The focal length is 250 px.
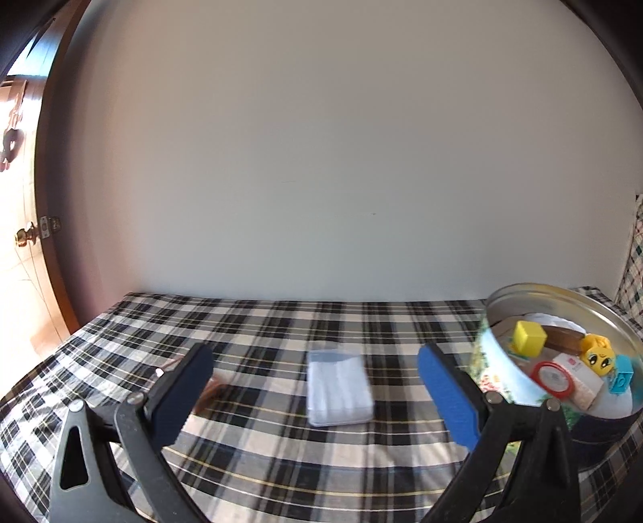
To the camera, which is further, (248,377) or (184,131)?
(184,131)

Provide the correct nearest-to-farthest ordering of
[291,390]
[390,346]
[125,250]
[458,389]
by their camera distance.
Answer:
[458,389] < [291,390] < [390,346] < [125,250]

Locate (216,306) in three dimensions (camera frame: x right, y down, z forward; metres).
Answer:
(-0.163, 0.052, 0.387)

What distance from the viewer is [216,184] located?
1.152ft

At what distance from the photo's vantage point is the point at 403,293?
1.210 feet

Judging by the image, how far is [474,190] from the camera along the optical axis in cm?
29.7

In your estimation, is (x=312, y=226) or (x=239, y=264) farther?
(x=239, y=264)

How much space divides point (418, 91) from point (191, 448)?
1.600 ft

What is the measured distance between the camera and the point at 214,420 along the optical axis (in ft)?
0.579

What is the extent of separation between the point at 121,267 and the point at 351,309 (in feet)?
1.671

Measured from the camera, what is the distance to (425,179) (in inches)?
12.04

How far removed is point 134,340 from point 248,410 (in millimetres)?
228

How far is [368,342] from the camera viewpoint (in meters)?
0.283

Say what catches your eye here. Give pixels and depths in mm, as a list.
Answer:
- plaid cloth (281,322): 337 mm

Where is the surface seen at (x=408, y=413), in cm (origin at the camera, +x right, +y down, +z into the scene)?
(8.1, 11.9, 17.7)

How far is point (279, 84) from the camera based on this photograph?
0.926ft

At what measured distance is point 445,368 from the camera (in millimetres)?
80

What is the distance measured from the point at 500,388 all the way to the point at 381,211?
0.271 metres
